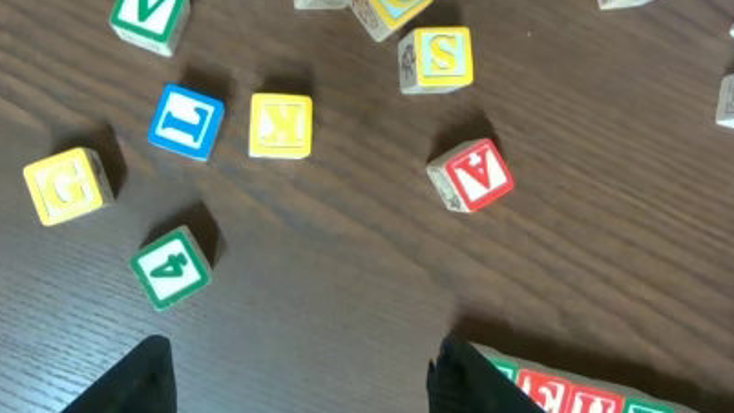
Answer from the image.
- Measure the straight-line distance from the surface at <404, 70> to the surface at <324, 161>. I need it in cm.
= 6.6
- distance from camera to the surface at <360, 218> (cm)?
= 33.0
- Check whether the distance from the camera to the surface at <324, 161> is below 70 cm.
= yes
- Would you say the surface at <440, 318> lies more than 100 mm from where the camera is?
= yes
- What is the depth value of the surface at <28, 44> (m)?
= 0.287
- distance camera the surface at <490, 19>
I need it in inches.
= 13.5
